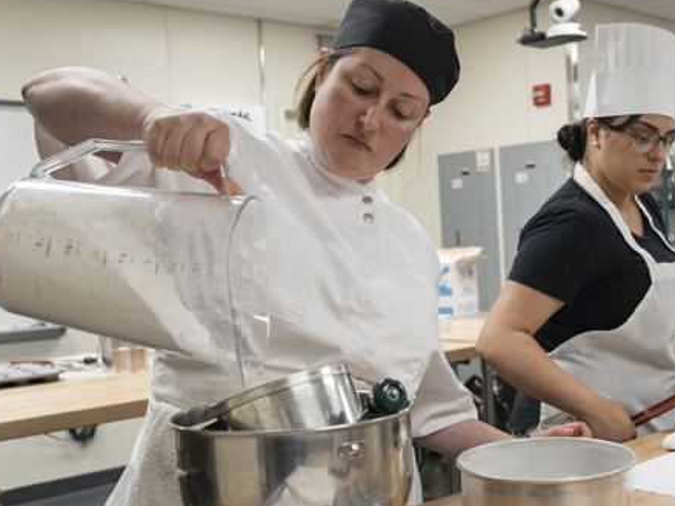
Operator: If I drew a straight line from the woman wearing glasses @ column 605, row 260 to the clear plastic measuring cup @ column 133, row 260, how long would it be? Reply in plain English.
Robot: I'd say 1.151 m.
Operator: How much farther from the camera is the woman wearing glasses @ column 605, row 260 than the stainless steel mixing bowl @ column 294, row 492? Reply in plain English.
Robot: 1.077 m.
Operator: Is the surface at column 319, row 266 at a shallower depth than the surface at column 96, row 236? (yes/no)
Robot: No
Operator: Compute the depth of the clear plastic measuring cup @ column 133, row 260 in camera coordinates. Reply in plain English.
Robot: That's 0.915 m.
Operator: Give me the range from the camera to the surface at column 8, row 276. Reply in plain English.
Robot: Approximately 0.939 m.
